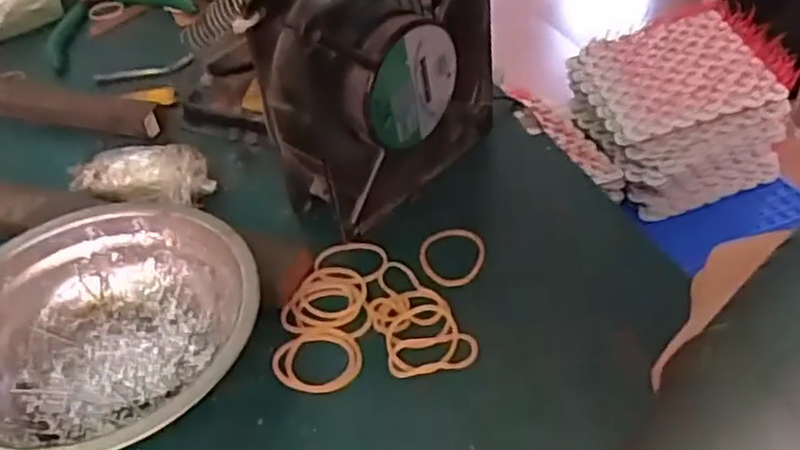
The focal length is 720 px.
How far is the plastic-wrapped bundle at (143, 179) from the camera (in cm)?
38.8
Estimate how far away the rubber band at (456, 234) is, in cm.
34.1
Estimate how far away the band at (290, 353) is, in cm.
30.2
